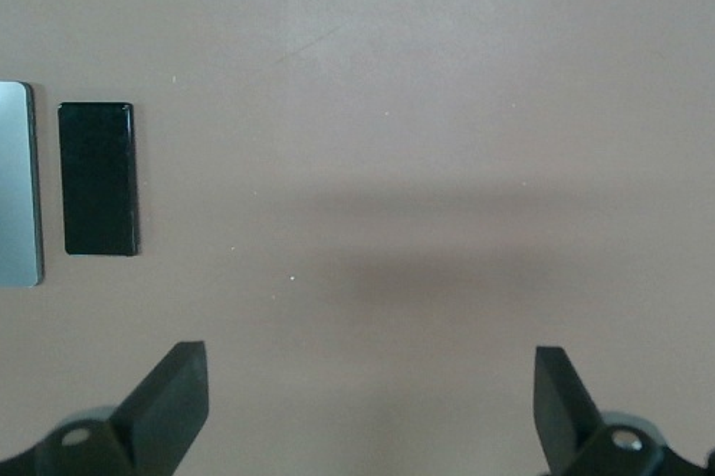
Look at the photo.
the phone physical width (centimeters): 8
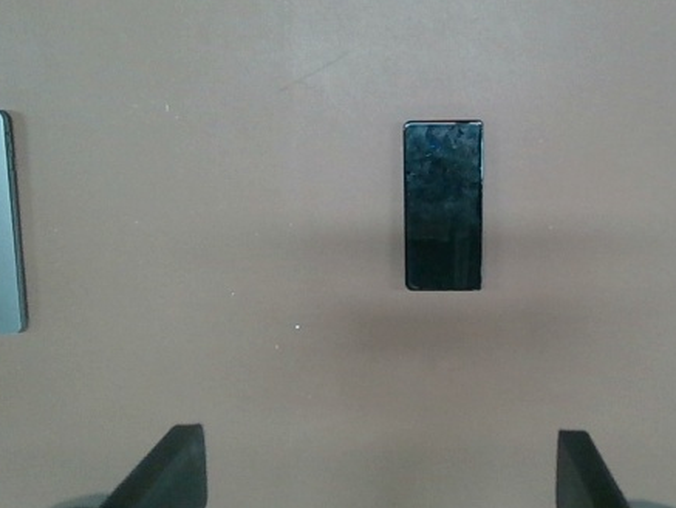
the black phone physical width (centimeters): 7
